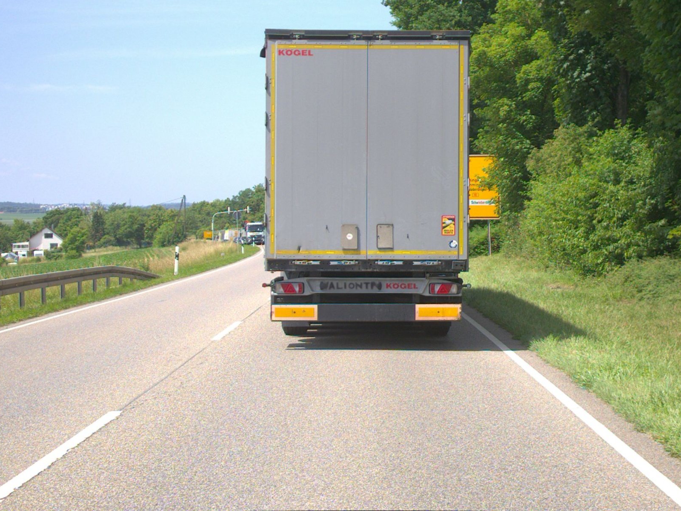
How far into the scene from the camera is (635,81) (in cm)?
4589

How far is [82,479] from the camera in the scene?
8.92 m

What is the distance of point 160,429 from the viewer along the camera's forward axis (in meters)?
11.1

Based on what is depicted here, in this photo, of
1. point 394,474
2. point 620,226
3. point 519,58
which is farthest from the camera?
point 519,58

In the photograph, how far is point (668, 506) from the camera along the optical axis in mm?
8204

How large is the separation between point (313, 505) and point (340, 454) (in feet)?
6.03

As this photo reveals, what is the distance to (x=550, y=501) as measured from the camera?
8307 mm

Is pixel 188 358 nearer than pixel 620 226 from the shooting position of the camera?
Yes

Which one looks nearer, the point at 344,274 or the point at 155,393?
the point at 155,393

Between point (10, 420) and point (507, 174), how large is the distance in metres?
58.2

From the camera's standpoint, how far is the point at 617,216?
36.1 metres

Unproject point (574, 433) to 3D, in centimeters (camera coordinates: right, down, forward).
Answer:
(178, 134, 1103)

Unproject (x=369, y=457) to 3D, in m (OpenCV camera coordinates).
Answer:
(0.19, 1.37, 9.95)

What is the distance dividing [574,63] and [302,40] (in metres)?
29.8

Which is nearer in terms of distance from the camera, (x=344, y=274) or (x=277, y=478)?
(x=277, y=478)

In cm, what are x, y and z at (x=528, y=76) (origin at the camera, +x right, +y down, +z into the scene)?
(784, -741, 6060)

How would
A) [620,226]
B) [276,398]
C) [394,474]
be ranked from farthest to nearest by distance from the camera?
[620,226] → [276,398] → [394,474]

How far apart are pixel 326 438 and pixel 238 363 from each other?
6.00 meters

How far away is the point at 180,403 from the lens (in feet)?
42.1

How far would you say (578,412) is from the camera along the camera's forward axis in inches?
488

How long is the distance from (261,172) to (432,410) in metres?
5.96

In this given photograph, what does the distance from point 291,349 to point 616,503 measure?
33.4 feet

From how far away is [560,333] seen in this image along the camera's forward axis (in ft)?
67.4
